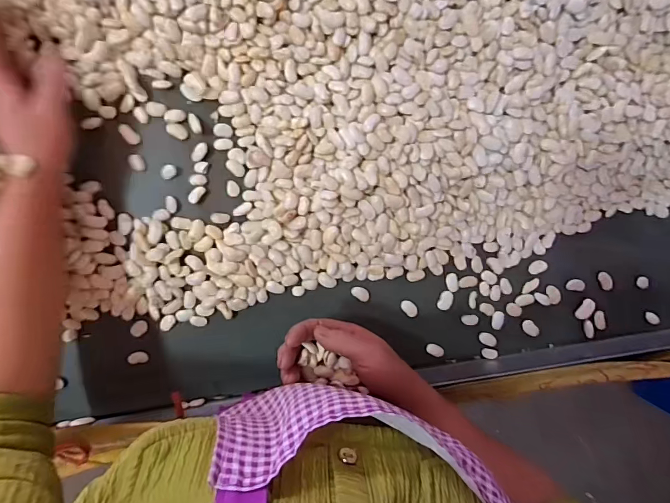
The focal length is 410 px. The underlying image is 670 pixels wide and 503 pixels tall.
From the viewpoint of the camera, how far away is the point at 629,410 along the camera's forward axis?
1.27 m

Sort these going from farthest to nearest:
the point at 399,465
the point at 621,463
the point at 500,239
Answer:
the point at 621,463
the point at 500,239
the point at 399,465

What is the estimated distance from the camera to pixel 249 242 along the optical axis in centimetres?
42.2

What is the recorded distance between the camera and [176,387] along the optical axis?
1.429 ft

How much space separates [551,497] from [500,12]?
1.490 feet

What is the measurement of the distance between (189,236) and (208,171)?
68mm

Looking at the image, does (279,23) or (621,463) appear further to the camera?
(621,463)

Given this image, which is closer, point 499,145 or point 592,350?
point 499,145

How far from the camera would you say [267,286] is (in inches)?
16.91

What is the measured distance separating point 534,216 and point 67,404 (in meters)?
0.52

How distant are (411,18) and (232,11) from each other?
16.7 cm

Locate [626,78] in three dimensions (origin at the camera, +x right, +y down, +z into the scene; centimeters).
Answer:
(29.8, -17.6, 43.0)

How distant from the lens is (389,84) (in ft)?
1.32

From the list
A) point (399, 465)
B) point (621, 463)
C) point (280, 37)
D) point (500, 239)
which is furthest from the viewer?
point (621, 463)

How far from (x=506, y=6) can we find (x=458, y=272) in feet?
0.87

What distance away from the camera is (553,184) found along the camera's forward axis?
441mm

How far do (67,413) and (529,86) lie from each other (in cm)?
56.7

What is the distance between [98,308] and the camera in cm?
41.6

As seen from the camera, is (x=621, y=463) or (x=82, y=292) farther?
(x=621, y=463)

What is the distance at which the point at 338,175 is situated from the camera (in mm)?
409

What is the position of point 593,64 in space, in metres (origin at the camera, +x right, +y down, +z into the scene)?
(0.262, -0.189, 0.428)

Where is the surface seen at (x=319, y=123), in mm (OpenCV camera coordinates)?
(-15, -125, 410)

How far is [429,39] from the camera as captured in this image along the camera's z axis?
40.1 cm
